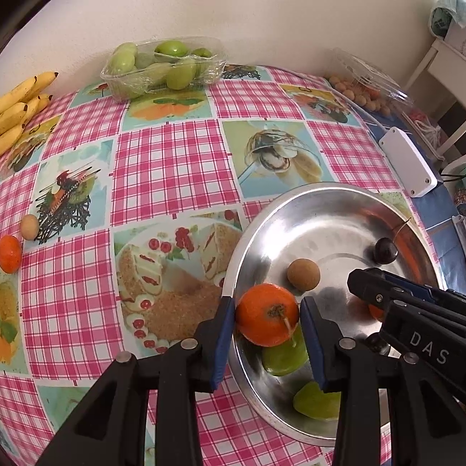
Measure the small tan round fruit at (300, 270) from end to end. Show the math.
True size ≈ 2.7 cm
Edge pixels: (291, 263), (317, 285)
Size in the image = √((317 - 291)² + (285 - 263)²) = 34 px
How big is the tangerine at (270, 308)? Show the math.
True size ≈ 3.5 cm
Edge pixels: (252, 342), (282, 287)
Size in the image = √((282 - 252)² + (342 - 287)²) = 63 px
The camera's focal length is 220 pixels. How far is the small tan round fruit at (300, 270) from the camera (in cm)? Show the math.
Depth = focal length × true size / size in the image = 220 × 2.7 / 34 = 17.5 cm
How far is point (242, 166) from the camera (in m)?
0.22
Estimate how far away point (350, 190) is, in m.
0.20
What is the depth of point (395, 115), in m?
0.41
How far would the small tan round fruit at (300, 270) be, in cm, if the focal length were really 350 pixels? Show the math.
Depth = focal length × true size / size in the image = 350 × 2.7 / 34 = 27.8 cm
